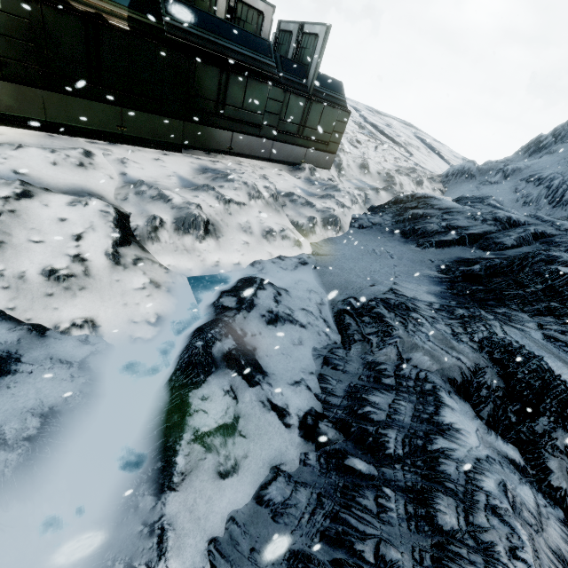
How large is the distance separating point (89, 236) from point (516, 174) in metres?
26.5

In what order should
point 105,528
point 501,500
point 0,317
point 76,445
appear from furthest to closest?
point 0,317
point 76,445
point 105,528
point 501,500

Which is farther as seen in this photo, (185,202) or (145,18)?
(145,18)

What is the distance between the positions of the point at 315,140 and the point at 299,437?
12.1m

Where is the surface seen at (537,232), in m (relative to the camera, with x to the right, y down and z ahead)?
(8.56, -1.75, 9.59)

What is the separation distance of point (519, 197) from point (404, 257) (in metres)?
16.9

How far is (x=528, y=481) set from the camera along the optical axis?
3.24m

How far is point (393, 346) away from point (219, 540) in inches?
137

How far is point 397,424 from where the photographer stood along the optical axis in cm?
356

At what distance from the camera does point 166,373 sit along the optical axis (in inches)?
169

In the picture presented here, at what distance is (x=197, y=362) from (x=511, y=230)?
11.2 m

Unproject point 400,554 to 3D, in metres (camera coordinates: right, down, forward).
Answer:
(1.02, 2.35, 2.47)

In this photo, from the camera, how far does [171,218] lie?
644cm

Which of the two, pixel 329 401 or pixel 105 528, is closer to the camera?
pixel 105 528

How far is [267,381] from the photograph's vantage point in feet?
13.9

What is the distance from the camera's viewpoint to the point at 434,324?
17.3ft

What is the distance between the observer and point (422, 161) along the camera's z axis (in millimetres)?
29156

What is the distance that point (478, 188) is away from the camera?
20875 millimetres

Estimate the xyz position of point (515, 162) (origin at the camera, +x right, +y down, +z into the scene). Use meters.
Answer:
(17.60, -9.22, 21.62)

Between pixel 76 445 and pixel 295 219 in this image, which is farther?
pixel 295 219

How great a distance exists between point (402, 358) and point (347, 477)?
2.24 meters

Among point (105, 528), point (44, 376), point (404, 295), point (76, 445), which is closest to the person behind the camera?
point (105, 528)

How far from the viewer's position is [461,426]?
11.1 feet
